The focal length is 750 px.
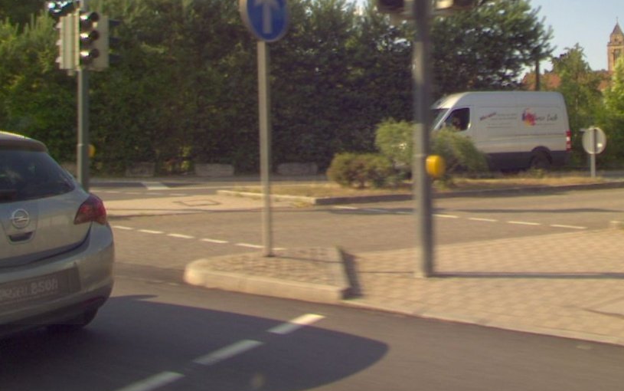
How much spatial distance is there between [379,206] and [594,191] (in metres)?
5.87

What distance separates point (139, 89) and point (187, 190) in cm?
669

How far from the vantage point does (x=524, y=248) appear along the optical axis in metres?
8.64

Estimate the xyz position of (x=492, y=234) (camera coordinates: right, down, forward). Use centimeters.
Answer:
(241, 50, 995)

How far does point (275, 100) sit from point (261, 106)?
567 mm

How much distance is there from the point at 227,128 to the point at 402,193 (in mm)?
10614

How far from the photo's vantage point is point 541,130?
2274 cm

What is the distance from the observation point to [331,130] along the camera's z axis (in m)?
25.1

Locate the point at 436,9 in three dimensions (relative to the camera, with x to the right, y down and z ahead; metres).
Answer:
(1.18, -1.68, 6.88)

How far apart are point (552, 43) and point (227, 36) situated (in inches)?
489

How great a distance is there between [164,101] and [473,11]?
18.3 meters

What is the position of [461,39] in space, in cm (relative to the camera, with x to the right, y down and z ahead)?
(528, -526, 2587)

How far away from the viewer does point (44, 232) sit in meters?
4.38

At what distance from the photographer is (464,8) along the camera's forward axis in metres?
6.61

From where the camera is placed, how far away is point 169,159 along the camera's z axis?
79.3 ft

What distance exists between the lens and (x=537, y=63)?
2700 cm

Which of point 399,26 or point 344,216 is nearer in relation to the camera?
point 399,26

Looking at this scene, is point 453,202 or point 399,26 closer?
point 399,26

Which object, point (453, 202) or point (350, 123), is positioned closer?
point (453, 202)

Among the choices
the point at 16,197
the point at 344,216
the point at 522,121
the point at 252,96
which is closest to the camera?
the point at 16,197

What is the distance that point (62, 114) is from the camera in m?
23.3

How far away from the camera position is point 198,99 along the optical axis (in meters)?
23.9

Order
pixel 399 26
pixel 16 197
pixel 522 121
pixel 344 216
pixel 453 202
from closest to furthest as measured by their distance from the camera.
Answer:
1. pixel 16 197
2. pixel 399 26
3. pixel 344 216
4. pixel 453 202
5. pixel 522 121
